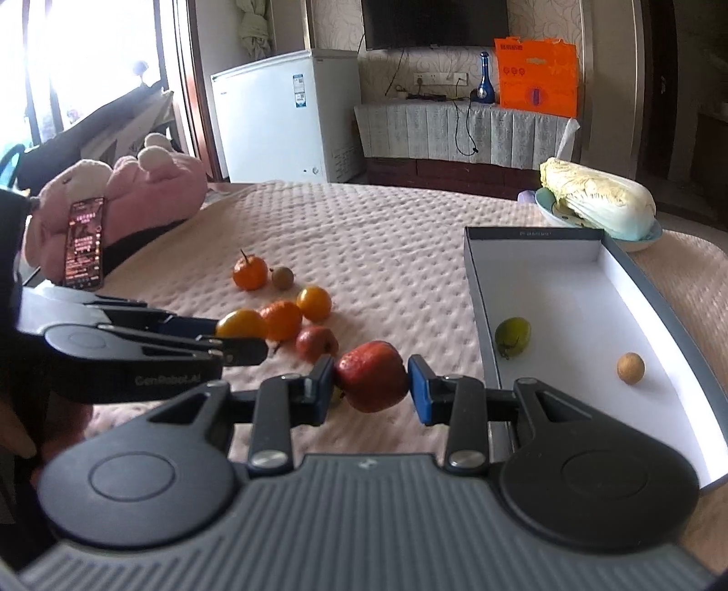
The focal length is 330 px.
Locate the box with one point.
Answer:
[482, 327]

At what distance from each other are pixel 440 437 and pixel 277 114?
1.960 meters

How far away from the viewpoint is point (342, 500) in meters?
0.046

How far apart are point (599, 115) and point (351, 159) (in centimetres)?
157.8

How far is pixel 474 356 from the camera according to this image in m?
0.250

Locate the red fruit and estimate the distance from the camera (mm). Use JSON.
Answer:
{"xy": [372, 374], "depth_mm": 129}

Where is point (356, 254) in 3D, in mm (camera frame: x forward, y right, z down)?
(400, -15, -29)

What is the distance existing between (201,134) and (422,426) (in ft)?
8.129

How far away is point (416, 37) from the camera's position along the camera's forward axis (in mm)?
1668

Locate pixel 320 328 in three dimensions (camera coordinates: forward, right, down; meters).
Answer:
(0.253, -0.038, 0.038)

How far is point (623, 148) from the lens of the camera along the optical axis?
148.2 centimetres

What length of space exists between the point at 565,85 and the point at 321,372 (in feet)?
5.614

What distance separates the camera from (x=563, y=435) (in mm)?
57

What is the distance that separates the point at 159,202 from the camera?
1.530ft

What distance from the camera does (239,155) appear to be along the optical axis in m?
2.016

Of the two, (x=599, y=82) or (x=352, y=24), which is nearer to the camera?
(x=599, y=82)

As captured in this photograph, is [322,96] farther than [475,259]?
Yes

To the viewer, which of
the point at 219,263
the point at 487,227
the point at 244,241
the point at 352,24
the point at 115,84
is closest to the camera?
the point at 487,227

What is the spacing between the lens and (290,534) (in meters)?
0.038
